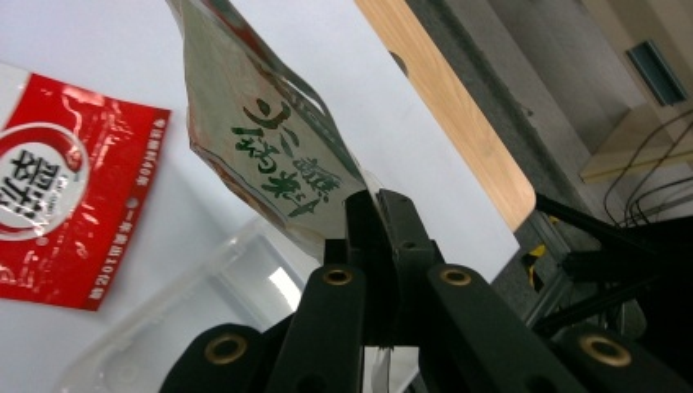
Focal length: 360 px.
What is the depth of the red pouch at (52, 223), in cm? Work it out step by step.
Real size ≈ 15.4 cm
Edges: (34, 299), (84, 91)
Size in pixels = √((84 - 34)² + (299 - 91)²) = 214 px
Depth = focal length · real size / size in pixels = 360 · 15.4 / 214 = 25.9 cm
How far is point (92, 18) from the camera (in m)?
0.28
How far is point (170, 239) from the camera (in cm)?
27.3
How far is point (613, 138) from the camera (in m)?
1.46
